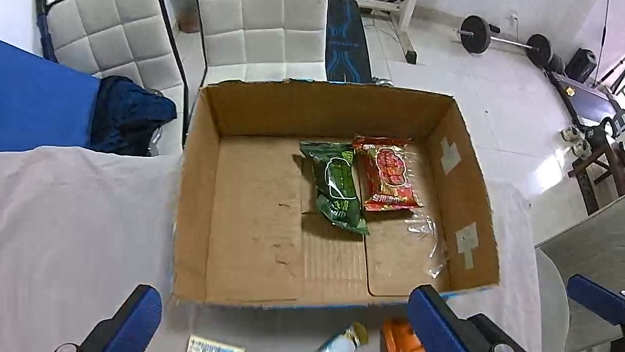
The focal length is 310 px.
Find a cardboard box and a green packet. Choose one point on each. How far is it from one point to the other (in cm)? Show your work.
Cardboard box: at (254, 242), depth ~ 37.5 cm
Green packet: at (336, 197), depth ~ 37.9 cm
Difference in the image plane ~ 11.7 cm
Depth difference = 37.9 - 37.5 = 0.4 cm
Total distance = sqrt(difference in the image plane**2 + depth difference**2) = sqrt(11.7**2 + 0.4**2) = 11.7 cm
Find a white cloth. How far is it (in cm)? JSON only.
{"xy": [54, 233], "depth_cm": 36.2}
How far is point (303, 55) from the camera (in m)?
0.942
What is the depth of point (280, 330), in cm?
33.1
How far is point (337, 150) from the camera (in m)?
0.415
